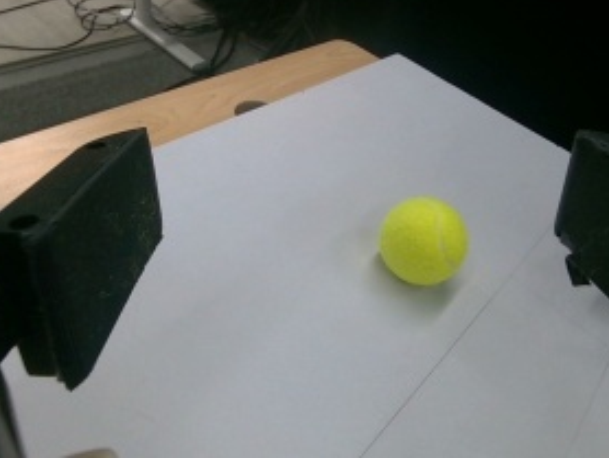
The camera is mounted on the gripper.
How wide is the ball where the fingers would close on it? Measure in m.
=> about 0.063 m
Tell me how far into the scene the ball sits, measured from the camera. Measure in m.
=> about 0.333 m
